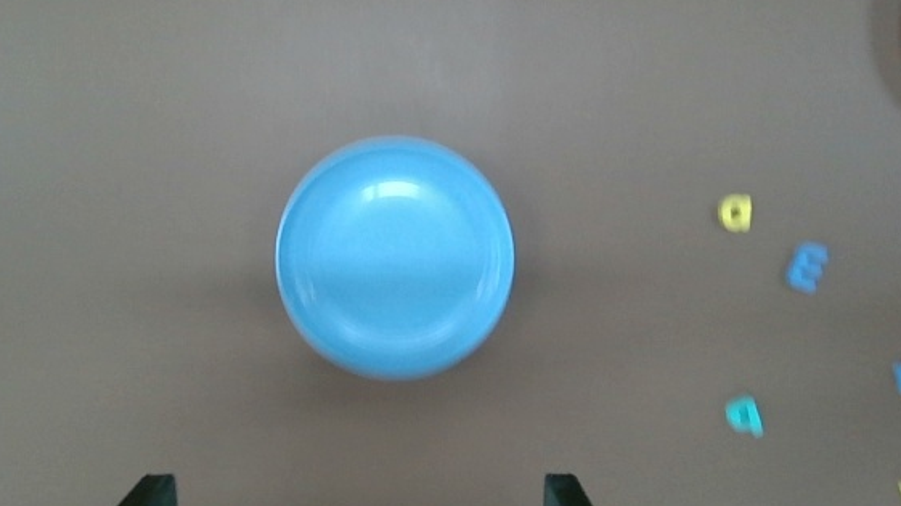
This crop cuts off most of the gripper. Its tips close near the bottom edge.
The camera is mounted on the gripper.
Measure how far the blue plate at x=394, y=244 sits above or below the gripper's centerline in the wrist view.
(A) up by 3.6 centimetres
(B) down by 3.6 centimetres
A
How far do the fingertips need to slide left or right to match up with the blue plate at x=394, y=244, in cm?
Right by 0.3 centimetres
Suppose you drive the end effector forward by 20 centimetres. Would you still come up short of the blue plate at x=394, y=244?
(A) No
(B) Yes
B
